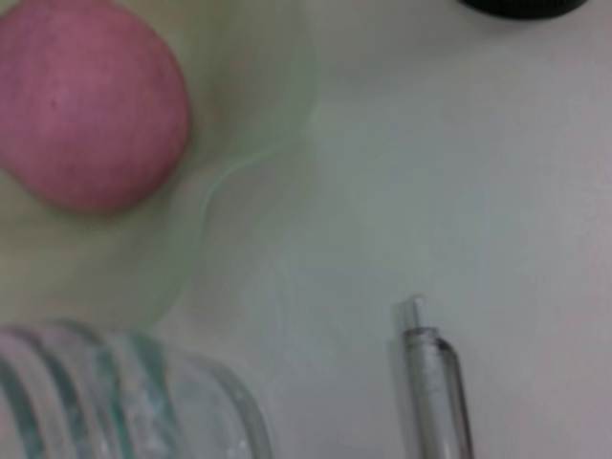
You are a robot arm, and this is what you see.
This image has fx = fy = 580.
[request] Give the 3D distance separating the point at (308,275) and the point at (577,284).
[reply] Approximately 9.1 cm.
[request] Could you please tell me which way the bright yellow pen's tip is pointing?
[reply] The pen is actually silver rather than bright yellow, and its tip points towards the top of the photo.
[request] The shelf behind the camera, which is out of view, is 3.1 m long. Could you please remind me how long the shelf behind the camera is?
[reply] It is 3.1 m long.
[request] Using depth, how far is the point at (567,54) from the fruit plate at pixel (259,154)?
[reply] Best guess: 12.3 cm.
[request] By how much does the camera's distance to the point at (485,80) exceed its distance to the point at (154,37)?
[reply] Depth difference is 3.8 cm.
[request] how far away is the fruit plate at pixel (259,154) from the camera in this shot
[reply] Roughly 21.0 cm.
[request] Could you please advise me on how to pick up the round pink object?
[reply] Please grasp it gently around its sides and lift it straight up, so that it doesn't roll away or get squashed.
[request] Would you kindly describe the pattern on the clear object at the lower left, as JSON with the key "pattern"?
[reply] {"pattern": "stripes"}
